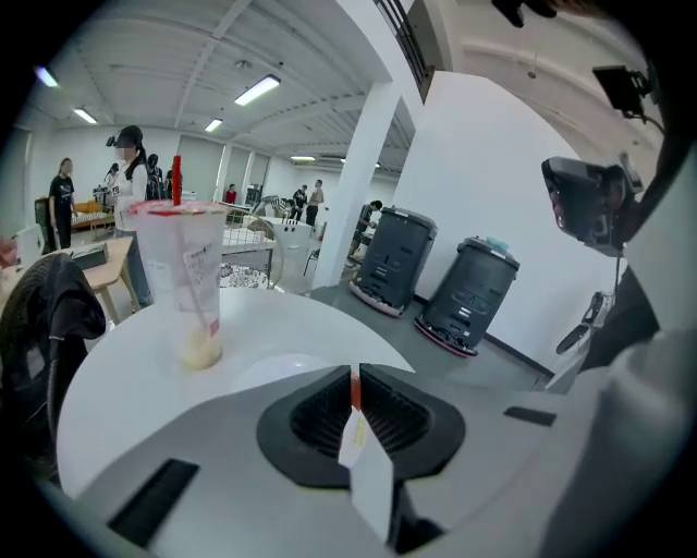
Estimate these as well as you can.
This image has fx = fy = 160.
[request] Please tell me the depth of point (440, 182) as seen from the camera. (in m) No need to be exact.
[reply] about 1.8m
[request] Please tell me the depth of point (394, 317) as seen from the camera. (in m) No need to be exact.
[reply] about 1.7m
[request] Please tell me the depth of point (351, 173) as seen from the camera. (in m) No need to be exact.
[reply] about 1.4m
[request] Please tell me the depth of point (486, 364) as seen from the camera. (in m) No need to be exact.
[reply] about 1.3m
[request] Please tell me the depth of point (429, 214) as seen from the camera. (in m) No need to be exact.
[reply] about 2.0m
